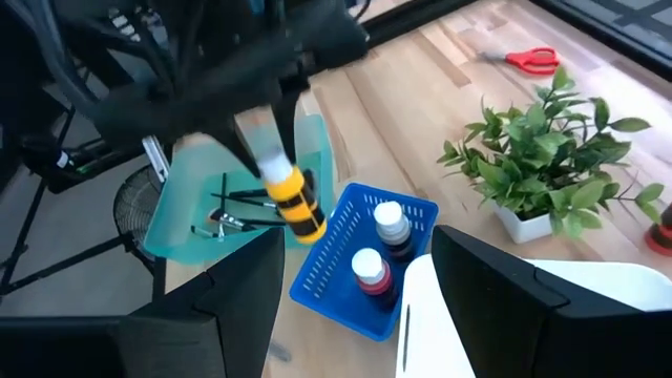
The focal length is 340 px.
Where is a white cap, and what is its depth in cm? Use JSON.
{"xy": [368, 260], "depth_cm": 30.7}
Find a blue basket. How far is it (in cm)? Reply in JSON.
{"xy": [326, 290], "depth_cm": 40.5}
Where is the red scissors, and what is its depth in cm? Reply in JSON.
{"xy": [538, 62], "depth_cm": 51.1}
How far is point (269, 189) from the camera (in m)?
0.297
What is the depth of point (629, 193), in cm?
36.8
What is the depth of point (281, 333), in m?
0.396
